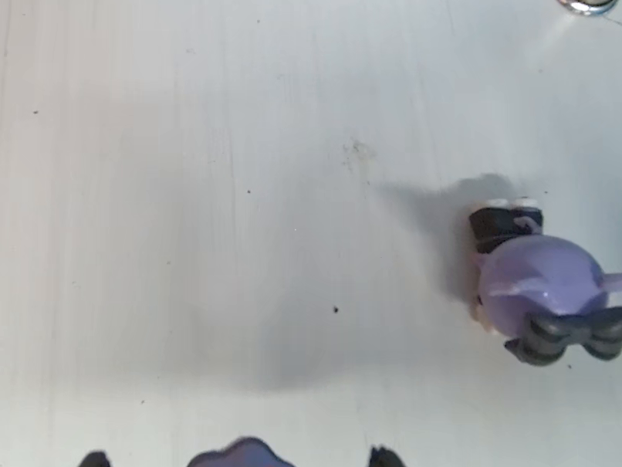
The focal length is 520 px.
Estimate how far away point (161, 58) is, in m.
0.211
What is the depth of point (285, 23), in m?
0.217
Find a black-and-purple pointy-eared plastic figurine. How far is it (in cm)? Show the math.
Position in the image: (547, 290)
Opposite edges: (526, 362), (576, 245)
Span in pixels = √((576 − 526)² + (362 − 245)²) = 127 px
Physical span ≈ 3.7 cm
Depth = focal length × physical span / span in pixels = 520 × 3.7 / 127 = 15.1 cm
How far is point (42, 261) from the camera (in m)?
0.185
